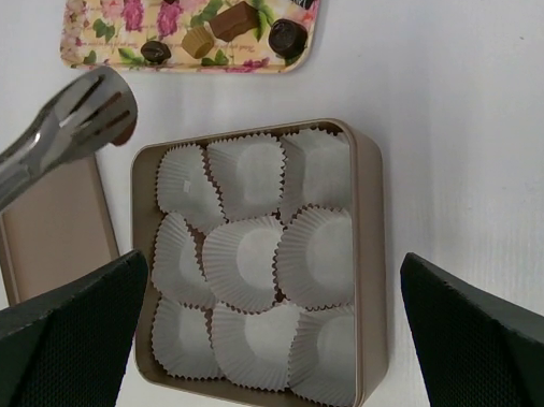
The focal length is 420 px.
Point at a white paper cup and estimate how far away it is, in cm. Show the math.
Location: (239, 251)
Opposite edges: (236, 307), (244, 221)
Apparent span = sqrt((244 - 236)^2 + (307 - 221)^2) = 86 px
True span ≈ 6.5 cm
Distance from the camera = focal length * true span / apparent span = 420 * 6.5 / 86 = 31.7 cm
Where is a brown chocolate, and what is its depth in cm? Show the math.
Location: (239, 18)
Opposite edges: (213, 33), (256, 10)
Apparent span = sqrt((256 - 213)^2 + (33 - 10)^2) = 49 px
True span ≈ 3.8 cm
Distance from the camera = focal length * true span / apparent span = 420 * 3.8 / 49 = 32.6 cm
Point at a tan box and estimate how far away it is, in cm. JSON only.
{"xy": [366, 155], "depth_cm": 25.8}
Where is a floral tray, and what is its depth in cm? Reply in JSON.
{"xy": [110, 20], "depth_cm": 42.0}
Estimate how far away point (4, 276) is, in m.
0.49
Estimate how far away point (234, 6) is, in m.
0.33
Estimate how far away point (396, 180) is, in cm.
28.5
